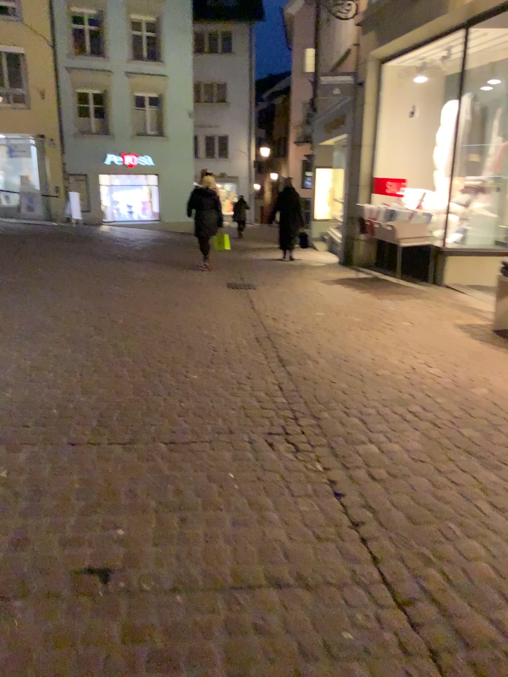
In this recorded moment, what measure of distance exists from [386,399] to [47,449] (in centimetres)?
196

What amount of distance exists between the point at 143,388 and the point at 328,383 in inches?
47.3

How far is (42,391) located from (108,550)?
63.0 inches

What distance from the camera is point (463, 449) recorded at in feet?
9.18

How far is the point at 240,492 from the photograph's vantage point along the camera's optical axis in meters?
2.38

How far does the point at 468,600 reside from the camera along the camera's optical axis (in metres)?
1.80

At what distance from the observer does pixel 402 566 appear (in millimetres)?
1961

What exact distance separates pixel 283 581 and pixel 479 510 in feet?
3.05

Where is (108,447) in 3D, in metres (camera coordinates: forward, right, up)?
(2.69, -0.69, -0.56)

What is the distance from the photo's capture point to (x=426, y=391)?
11.7ft

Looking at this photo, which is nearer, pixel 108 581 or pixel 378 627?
pixel 378 627

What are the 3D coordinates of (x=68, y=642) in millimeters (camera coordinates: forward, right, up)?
(1559, -512, -868)

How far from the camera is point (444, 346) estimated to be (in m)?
4.45

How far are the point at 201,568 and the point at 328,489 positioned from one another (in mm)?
755

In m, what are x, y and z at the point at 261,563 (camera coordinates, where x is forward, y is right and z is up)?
(1.94, 0.03, -0.81)

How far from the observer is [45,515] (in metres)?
2.13

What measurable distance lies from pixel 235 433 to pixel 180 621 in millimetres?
1318

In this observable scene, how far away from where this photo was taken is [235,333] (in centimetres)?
482

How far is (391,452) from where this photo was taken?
2.78 m
